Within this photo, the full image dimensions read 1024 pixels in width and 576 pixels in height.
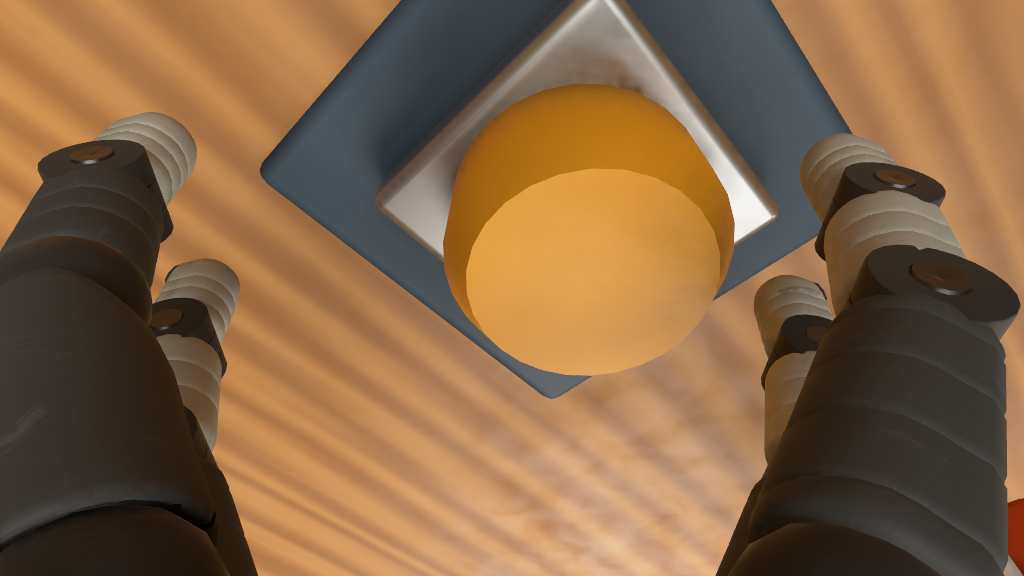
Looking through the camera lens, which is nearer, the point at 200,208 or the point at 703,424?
the point at 200,208

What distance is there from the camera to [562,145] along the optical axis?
0.126m

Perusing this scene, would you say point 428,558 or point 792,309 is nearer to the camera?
point 792,309

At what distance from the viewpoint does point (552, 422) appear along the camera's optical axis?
0.257 meters

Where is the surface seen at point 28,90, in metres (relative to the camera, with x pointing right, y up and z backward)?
(-0.145, 0.059, -0.171)

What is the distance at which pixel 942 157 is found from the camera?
7.15 inches

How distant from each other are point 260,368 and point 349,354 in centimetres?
4.0

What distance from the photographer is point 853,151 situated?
4.43 inches

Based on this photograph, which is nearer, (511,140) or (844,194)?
(844,194)

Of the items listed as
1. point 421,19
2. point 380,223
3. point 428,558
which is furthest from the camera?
point 428,558

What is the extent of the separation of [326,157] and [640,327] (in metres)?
0.110

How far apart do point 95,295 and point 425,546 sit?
0.954 ft

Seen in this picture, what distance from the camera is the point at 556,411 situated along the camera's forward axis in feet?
0.830

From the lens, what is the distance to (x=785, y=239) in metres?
0.196

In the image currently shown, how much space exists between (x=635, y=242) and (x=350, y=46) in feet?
0.328

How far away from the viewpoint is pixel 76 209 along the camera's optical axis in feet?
0.271

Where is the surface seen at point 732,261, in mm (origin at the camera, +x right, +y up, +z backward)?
(78, 9, -202)

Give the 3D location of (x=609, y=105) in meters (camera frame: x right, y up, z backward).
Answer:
(0.023, 0.044, -0.136)

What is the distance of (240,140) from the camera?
0.180 metres

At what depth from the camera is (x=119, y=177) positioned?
0.094 metres

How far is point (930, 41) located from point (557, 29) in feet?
0.358

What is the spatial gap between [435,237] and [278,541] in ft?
0.775

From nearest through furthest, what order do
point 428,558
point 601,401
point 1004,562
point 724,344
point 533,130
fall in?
1. point 1004,562
2. point 533,130
3. point 724,344
4. point 601,401
5. point 428,558
